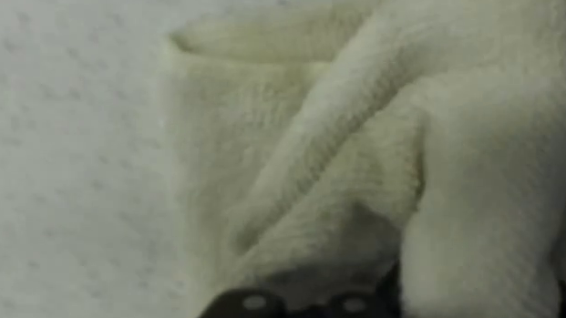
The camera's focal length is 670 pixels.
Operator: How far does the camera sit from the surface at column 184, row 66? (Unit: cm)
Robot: 14.9 cm
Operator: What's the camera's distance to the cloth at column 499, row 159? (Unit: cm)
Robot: 12.4 cm
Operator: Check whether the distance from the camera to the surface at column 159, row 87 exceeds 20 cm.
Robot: no
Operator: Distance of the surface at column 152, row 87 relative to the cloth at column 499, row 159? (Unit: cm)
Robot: 7.9 cm
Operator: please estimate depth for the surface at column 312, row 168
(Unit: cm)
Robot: 14.1 cm
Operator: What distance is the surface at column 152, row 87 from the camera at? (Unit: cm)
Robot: 15.6 cm
